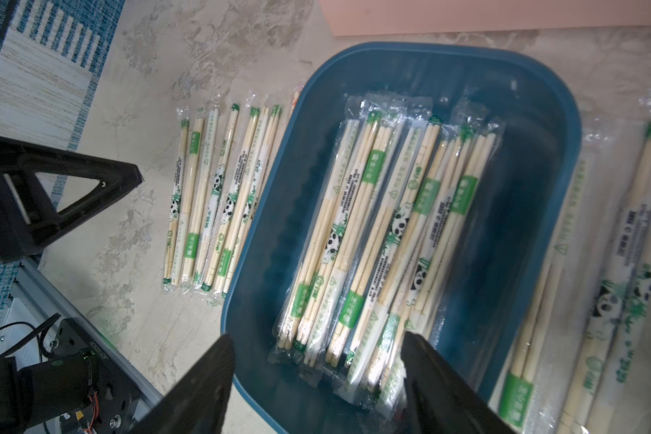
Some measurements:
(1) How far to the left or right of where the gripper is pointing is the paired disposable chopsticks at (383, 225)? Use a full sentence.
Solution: Seen from the wrist camera, the paired disposable chopsticks at (383, 225) is offset from the fingertips by 0.051 meters right.
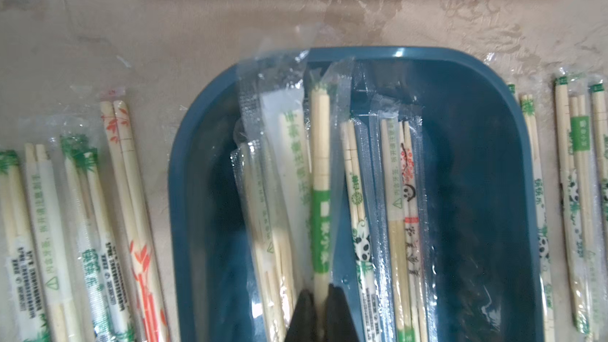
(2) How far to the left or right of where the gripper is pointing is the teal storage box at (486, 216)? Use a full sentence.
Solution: Seen from the wrist camera, the teal storage box at (486, 216) is offset from the fingertips by 0.094 meters right.
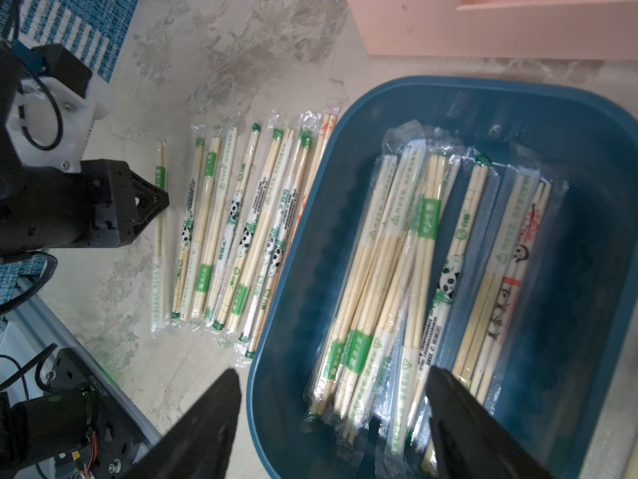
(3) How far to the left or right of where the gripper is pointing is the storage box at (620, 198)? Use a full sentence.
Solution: Seen from the wrist camera, the storage box at (620, 198) is offset from the fingertips by 0.134 meters right.
